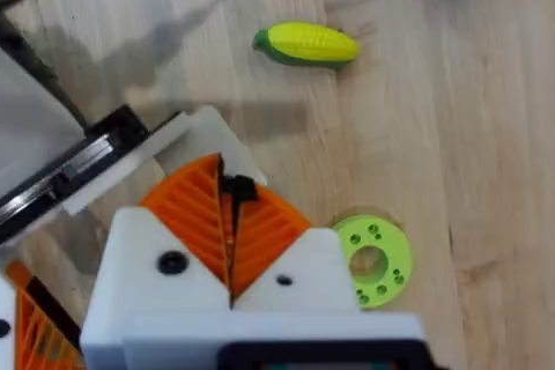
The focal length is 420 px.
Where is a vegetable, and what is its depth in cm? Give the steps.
Position in the image: (306, 42)
Edges: (254, 39), (359, 49)
Size in the image = √((359 − 254)² + (49 − 39)²) = 105 px
True size ≈ 9.3 cm
Distance from the camera = focal length × true size / size in the image = 420 × 9.3 / 105 = 37.2 cm
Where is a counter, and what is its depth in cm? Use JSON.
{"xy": [495, 127], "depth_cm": 41.3}
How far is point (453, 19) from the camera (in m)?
0.397
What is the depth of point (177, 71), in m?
0.381
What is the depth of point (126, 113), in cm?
19.7
